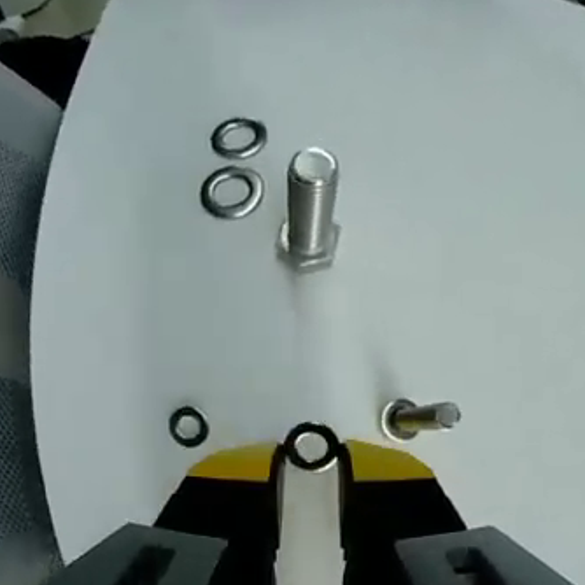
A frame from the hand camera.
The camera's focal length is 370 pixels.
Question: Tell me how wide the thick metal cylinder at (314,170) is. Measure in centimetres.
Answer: Approximately 1.8 cm.

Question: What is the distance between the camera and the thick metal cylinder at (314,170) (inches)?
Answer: Looks like 5.2 in.

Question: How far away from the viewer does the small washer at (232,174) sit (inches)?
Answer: The depth is 8.4 in.

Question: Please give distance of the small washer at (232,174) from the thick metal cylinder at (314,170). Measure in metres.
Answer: It's about 0.096 m.

